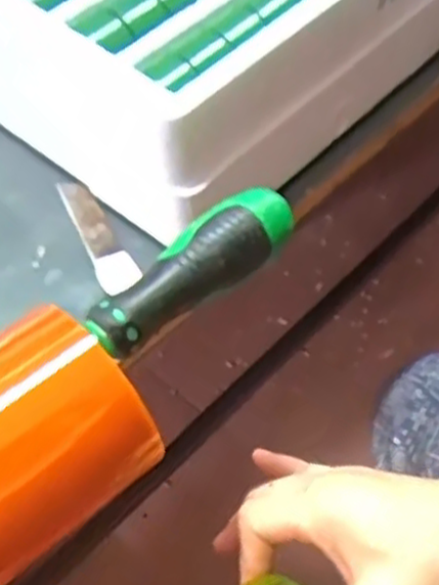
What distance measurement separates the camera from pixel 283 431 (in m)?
1.160

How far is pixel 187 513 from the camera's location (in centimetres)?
112.8

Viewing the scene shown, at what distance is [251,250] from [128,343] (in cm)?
6.6

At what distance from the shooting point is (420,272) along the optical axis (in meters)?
1.365

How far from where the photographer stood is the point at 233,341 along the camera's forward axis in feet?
4.169

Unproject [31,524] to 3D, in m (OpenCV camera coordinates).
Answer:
(-0.071, 0.088, 0.296)

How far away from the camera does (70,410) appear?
0.307m

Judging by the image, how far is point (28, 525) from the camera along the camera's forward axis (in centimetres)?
29.5

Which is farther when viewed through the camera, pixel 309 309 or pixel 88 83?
pixel 309 309

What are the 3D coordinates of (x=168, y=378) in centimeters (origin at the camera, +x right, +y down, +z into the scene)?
(-7.9, 13.5, 122.4)

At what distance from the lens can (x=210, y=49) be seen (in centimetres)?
40.9

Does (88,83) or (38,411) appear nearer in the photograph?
(38,411)

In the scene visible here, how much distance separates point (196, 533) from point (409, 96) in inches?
31.17

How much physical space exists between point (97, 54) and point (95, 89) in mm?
16

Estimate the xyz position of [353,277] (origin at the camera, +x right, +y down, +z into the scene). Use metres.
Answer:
(0.228, -0.024, 1.342)

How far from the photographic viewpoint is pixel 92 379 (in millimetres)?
311

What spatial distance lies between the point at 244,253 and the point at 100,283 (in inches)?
4.90

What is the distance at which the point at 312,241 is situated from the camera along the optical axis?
1370 mm

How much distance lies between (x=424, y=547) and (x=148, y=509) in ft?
2.632

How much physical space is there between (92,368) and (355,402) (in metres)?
0.948

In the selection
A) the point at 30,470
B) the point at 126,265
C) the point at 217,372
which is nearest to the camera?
the point at 30,470

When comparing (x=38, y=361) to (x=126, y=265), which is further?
(x=126, y=265)

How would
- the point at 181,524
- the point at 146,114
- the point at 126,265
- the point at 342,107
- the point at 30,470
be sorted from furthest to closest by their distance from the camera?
1. the point at 181,524
2. the point at 342,107
3. the point at 126,265
4. the point at 146,114
5. the point at 30,470
